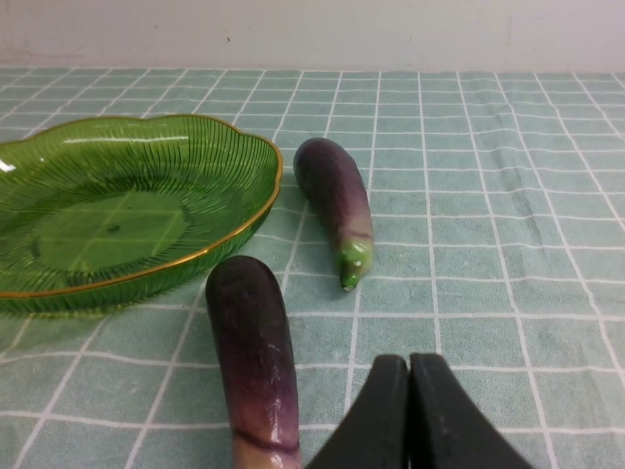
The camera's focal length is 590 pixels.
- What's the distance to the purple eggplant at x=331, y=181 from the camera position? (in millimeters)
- Approximately 428 millimeters.
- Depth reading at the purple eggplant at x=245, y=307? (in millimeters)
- It's 305 millimeters away.
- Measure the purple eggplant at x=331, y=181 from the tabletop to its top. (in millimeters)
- It's 43 millimeters tall.
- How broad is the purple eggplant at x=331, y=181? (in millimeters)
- 38 millimeters wide.
